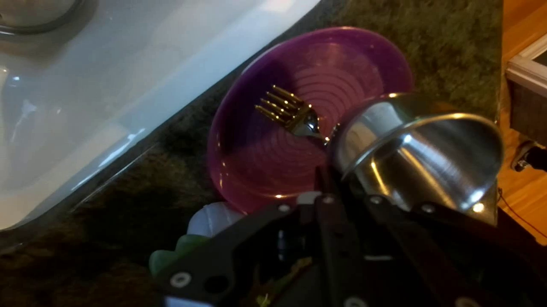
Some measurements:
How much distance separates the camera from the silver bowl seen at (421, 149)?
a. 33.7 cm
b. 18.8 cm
b.
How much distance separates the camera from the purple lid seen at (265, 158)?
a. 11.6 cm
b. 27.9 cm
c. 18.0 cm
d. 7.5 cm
b.
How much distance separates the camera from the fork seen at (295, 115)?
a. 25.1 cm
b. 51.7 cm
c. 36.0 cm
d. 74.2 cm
a.
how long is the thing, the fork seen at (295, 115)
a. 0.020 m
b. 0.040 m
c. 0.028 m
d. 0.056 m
d.
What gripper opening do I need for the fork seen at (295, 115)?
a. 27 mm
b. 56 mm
a.
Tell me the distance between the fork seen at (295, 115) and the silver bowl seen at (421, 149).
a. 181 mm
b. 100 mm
b.
